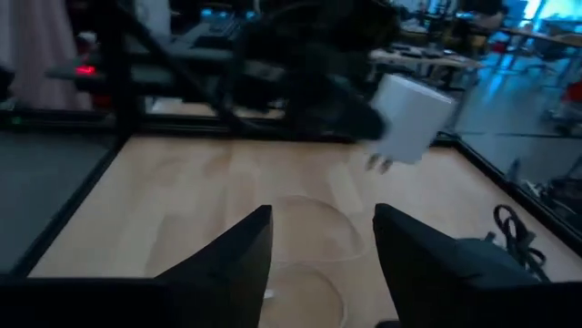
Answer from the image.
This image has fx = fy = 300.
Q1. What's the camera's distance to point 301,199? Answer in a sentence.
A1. The depth is 477 mm.

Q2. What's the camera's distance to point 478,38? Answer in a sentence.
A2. The depth is 3534 mm.

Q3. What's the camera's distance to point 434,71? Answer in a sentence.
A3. The depth is 3324 mm.

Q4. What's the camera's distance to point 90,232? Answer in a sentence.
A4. The depth is 372 mm.

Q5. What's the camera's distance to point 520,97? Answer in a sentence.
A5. The depth is 4489 mm.

